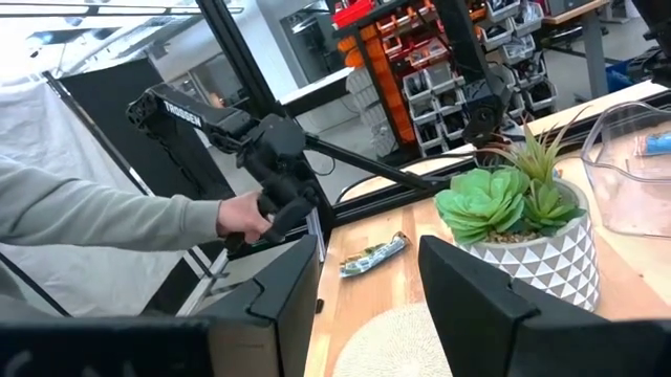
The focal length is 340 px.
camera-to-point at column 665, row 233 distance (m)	0.387
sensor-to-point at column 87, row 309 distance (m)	1.836
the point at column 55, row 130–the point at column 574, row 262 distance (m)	2.603
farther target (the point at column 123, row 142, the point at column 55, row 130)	point at column 123, row 142
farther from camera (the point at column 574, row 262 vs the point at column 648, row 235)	point at column 648, row 235
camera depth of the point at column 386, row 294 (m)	0.505
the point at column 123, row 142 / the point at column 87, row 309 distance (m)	1.167
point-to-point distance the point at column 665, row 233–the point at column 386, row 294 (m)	0.345
